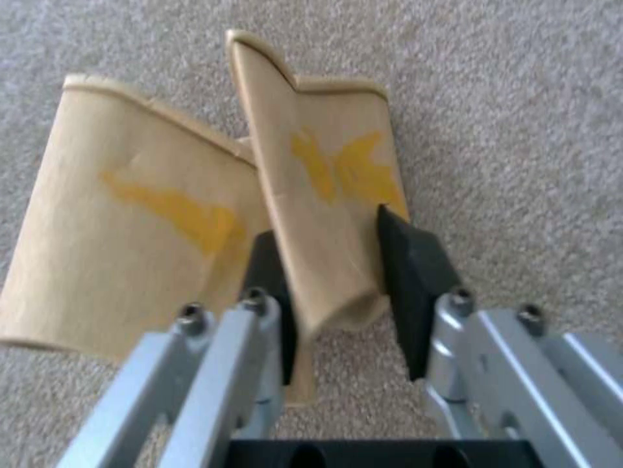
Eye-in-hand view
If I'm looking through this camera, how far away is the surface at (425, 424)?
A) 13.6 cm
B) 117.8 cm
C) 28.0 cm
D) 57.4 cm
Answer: A)
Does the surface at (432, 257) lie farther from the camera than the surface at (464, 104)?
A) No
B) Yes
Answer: A)
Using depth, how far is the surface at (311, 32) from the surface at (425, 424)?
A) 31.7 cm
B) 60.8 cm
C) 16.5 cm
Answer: C)
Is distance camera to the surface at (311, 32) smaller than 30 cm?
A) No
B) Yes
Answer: B)
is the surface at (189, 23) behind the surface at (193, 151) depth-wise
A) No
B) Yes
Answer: B)
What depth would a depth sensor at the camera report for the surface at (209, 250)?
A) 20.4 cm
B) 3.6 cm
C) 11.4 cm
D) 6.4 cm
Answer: C)
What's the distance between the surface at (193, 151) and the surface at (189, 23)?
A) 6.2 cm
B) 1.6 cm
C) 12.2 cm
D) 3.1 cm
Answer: C)
